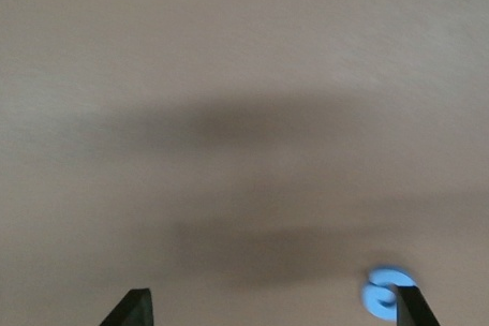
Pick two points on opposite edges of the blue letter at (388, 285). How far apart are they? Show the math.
True span ≈ 3.2 cm
Endpoints: (372, 313), (399, 268)
Apparent span = √((399 - 372)² + (313 - 268)²) = 52 px
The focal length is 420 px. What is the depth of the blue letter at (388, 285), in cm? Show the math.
Depth = focal length · true span / apparent span = 420 · 3.2 / 52 = 25.8 cm
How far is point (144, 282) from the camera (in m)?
0.266
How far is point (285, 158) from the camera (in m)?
0.249
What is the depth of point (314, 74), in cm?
24.1
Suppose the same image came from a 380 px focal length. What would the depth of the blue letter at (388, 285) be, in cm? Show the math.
Depth = focal length · true span / apparent span = 380 · 3.2 / 52 = 23.4 cm
